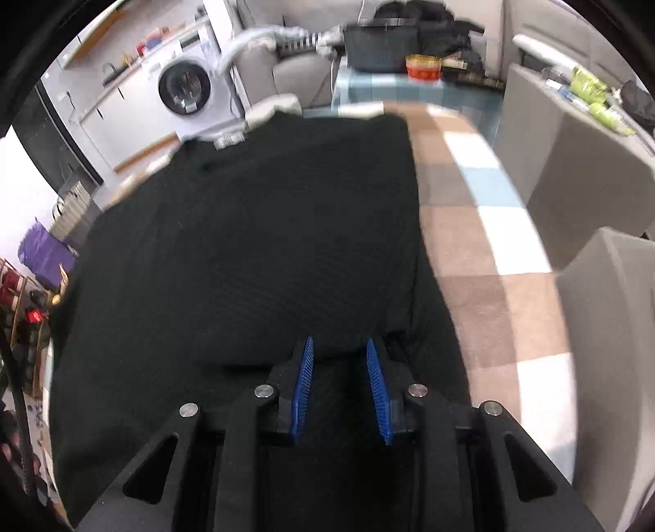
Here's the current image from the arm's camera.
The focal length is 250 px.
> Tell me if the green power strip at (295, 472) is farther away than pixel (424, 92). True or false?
I'd need a view that shows the green power strip, and this one doesn't.
> From the camera, how far is pixel (439, 366), in millimeters? Tell me briefly.
The photo places pixel (439, 366) at a depth of 127 millimetres.
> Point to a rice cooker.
I'd need a view that shows the rice cooker, and this one doesn't.
> Could you estimate how far pixel (485, 318) is from the camera, in millimeters? Tell me briefly.
The camera depth at pixel (485, 318) is 150 millimetres.
> Tell me the distance from the viewpoint to the checked cloth at (483, 229). Give it in millimeters. Use a full sentence.
The z-distance from the camera to the checked cloth at (483, 229) is 184 millimetres.
